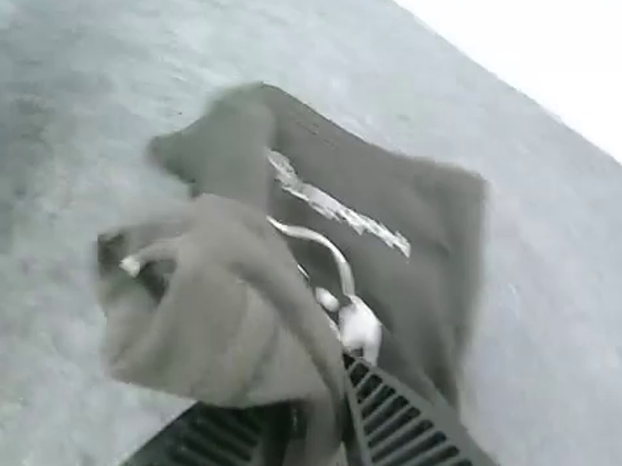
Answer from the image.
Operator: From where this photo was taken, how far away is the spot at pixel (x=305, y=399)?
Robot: about 0.114 meters
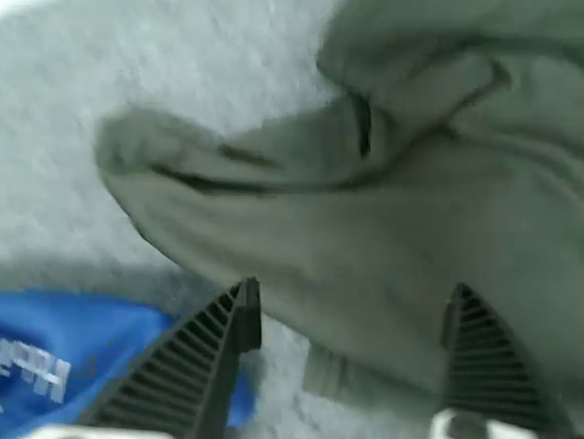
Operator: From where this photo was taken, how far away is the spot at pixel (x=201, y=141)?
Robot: about 0.261 meters
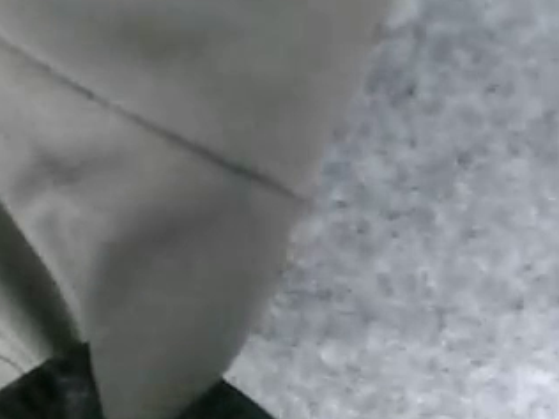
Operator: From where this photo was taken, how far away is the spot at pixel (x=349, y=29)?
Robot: about 0.115 meters
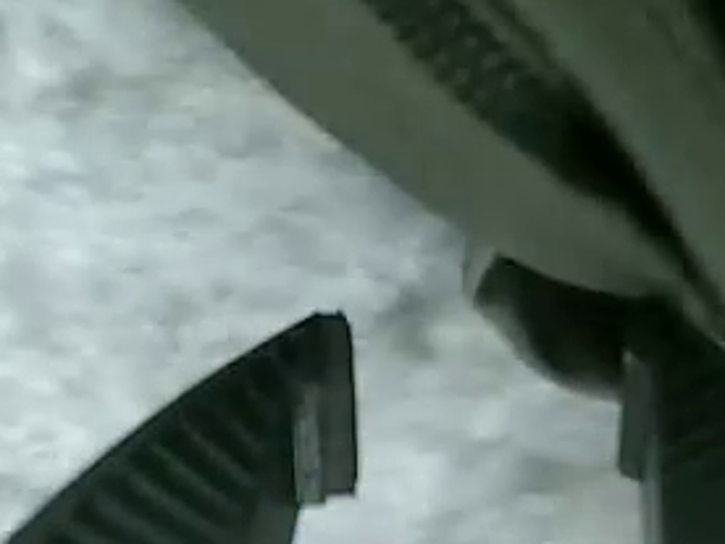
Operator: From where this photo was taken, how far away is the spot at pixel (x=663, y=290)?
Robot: about 0.134 meters
